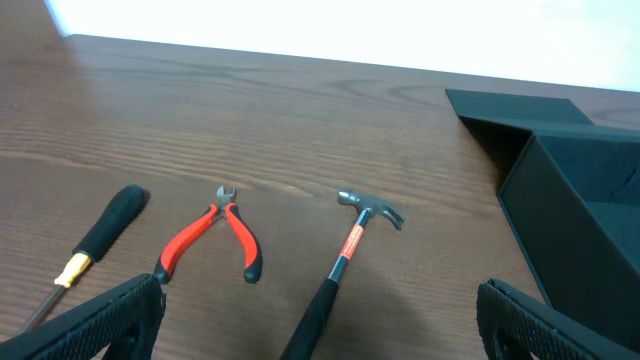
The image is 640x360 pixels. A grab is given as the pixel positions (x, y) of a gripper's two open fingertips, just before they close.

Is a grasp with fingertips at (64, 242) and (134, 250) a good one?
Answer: Yes

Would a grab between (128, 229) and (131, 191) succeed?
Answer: No

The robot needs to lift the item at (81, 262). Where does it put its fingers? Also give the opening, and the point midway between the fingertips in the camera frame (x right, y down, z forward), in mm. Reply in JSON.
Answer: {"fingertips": [[83, 222], [159, 216]], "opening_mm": 63, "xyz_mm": [-178, 35, 286]}

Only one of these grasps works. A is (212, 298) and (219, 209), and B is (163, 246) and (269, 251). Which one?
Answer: B

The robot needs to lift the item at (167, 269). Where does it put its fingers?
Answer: [[159, 249], [268, 246]]

